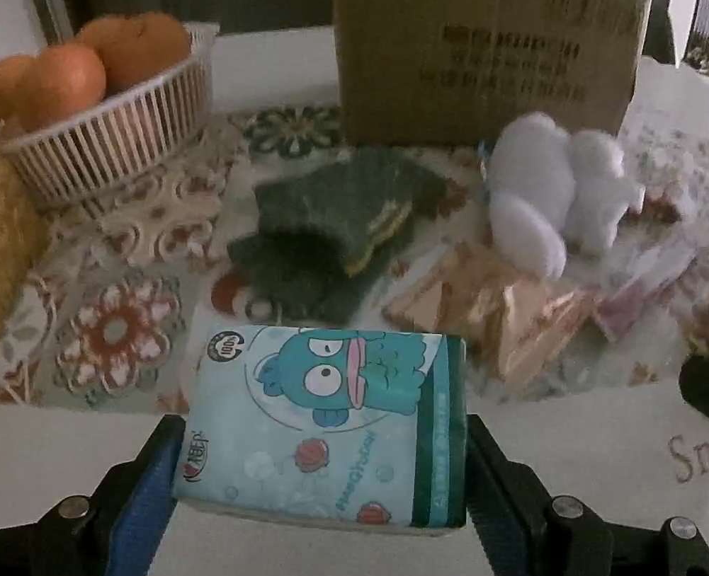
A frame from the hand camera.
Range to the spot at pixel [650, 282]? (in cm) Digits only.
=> 20.0
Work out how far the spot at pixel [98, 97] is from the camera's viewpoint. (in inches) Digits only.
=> 9.8
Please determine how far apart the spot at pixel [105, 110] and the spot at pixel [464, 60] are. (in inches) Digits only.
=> 9.6
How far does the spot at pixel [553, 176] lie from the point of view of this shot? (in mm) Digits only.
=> 218
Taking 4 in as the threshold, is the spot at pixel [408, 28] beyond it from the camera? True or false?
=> True
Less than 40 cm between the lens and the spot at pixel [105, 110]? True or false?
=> True
